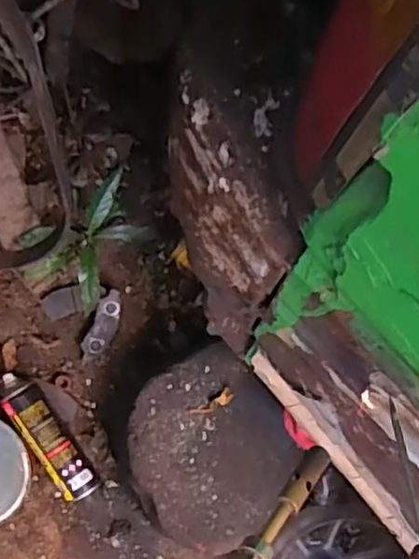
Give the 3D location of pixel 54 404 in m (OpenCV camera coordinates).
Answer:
(-0.250, 0.203, 1.025)

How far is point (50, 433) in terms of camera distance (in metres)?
0.97

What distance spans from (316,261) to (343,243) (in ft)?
0.14

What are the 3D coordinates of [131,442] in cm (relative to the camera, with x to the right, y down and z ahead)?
(-11.3, 23.6, 91.5)

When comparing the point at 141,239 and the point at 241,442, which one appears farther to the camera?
the point at 141,239

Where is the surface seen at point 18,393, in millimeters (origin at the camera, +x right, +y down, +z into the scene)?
(-295, 176, 976)

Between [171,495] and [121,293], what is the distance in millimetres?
331

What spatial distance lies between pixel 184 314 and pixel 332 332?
61.7 cm

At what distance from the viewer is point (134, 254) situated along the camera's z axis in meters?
1.06

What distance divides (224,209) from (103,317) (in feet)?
1.90

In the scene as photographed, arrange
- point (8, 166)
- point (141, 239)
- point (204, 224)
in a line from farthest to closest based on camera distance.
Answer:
point (141, 239), point (8, 166), point (204, 224)

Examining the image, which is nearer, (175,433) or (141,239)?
(175,433)

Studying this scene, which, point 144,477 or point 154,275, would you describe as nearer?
point 144,477

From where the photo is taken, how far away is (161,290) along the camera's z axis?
1.07 metres

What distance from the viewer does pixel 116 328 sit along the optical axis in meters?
1.04

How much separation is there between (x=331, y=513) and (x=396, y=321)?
0.76 metres

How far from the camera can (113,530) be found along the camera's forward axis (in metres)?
1.01

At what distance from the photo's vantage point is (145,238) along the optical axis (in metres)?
1.07

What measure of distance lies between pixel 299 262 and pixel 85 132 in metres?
0.55

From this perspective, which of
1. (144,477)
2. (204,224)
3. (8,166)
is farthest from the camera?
(144,477)

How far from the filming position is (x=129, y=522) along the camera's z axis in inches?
40.04

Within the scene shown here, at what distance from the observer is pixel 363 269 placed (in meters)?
0.39

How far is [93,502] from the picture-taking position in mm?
1012
